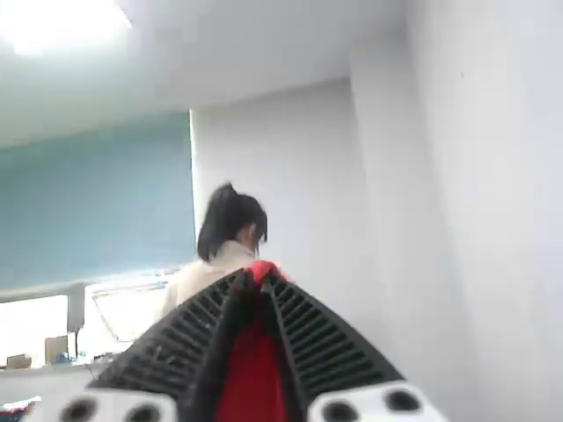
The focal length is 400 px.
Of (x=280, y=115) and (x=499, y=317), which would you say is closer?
(x=499, y=317)

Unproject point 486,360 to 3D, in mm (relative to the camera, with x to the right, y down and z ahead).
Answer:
(846, 617, 1621)

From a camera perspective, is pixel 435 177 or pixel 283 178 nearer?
pixel 435 177

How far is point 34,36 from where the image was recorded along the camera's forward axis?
192.4cm

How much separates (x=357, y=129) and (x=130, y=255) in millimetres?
1687

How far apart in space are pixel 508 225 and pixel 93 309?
2.501 metres

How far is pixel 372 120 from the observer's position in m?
2.035

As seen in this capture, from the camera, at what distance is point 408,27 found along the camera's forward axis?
2057 millimetres

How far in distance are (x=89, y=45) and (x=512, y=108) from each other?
6.266 feet

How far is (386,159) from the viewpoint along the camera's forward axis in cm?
197.4

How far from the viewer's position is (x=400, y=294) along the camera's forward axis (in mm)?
1842

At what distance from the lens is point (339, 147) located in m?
2.284

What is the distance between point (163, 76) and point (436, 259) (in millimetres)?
1752

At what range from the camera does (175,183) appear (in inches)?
107.25

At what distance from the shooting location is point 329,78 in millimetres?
2378

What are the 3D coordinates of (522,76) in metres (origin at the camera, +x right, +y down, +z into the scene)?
(0.745, -0.397, 1.213)

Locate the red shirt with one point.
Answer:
(251, 369)

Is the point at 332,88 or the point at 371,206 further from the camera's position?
the point at 332,88
